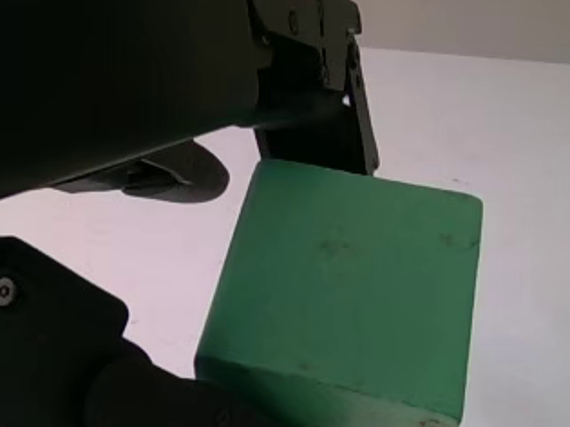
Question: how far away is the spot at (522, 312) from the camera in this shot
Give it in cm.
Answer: 41.0

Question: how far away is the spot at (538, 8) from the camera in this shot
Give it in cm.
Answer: 60.9

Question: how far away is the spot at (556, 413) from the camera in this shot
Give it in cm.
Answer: 35.9

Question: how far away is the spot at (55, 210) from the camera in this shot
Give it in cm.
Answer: 42.9

